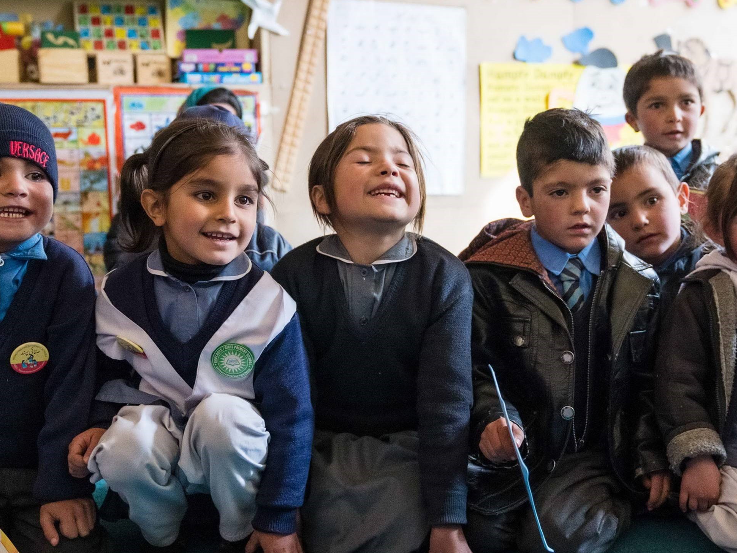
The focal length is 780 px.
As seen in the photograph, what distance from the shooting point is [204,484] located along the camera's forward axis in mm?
1251

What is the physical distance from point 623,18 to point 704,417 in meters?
2.34

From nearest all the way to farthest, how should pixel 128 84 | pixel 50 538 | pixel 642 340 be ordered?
pixel 50 538, pixel 642 340, pixel 128 84

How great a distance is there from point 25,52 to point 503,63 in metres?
1.73

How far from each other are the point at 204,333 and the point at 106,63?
174 centimetres

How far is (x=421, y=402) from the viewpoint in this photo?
4.19 feet

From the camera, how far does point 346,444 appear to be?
1346 millimetres

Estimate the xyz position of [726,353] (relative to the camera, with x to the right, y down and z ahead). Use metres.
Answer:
(0.61, 0.13, 1.32)

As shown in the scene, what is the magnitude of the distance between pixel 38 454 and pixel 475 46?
233cm

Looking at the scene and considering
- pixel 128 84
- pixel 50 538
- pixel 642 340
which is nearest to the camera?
pixel 50 538

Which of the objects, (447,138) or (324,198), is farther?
(447,138)

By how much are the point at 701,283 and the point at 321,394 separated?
71cm

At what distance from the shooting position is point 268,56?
2.76 m

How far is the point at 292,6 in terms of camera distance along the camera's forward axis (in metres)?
2.81

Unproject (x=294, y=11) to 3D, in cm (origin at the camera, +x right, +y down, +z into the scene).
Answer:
(-27, -95, 282)

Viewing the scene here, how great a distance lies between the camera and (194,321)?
4.08 feet

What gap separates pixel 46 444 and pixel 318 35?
1.99 meters

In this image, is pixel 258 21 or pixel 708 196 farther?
pixel 258 21

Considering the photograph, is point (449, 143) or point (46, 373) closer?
point (46, 373)

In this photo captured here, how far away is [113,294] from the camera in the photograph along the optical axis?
4.19 feet

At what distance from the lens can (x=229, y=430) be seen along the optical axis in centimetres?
116

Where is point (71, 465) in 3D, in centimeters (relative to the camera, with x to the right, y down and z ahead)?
(-45, 29, 120)

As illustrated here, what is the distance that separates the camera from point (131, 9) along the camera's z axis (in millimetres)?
2689
